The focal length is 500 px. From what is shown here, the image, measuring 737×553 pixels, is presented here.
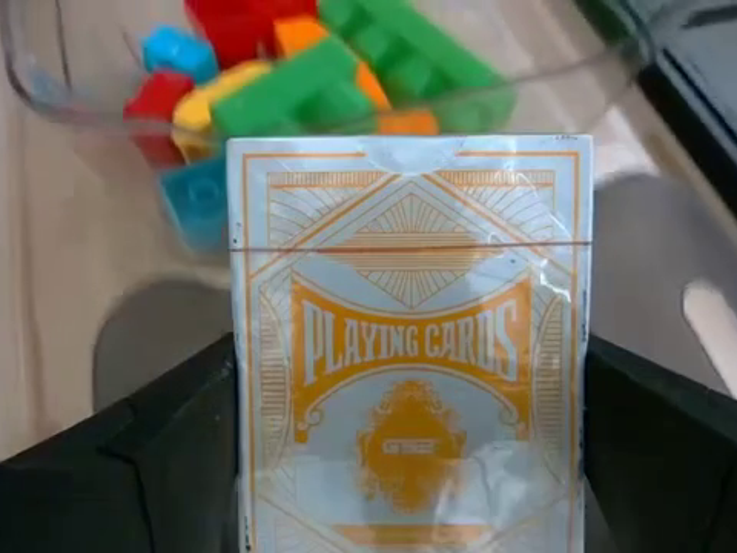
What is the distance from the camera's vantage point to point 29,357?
8.38 inches

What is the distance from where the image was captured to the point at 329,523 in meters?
0.09

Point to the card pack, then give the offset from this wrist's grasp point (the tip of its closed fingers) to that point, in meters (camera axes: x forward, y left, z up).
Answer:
(412, 338), offset (-0.018, 0.002, 0.007)

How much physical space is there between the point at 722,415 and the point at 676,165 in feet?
0.84

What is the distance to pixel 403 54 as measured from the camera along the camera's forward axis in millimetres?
260

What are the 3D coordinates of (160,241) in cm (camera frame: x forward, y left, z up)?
(24.0, 10.0, 1.7)

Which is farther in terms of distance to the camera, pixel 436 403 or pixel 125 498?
pixel 436 403

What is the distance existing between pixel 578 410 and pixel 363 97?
157 mm

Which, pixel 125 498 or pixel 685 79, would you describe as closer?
pixel 125 498

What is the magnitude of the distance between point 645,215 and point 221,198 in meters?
0.21

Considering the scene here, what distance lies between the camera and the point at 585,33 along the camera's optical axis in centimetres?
32.2

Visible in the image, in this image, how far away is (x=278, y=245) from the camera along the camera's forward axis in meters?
0.09

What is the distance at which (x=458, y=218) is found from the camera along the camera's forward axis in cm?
9.0

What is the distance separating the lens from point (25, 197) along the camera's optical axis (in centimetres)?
24.6

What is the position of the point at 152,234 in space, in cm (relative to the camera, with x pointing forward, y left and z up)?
(24.2, 10.4, 2.0)

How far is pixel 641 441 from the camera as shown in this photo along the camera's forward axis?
0.268ft

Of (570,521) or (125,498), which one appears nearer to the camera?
(125,498)

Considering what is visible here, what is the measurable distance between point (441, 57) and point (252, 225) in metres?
0.20
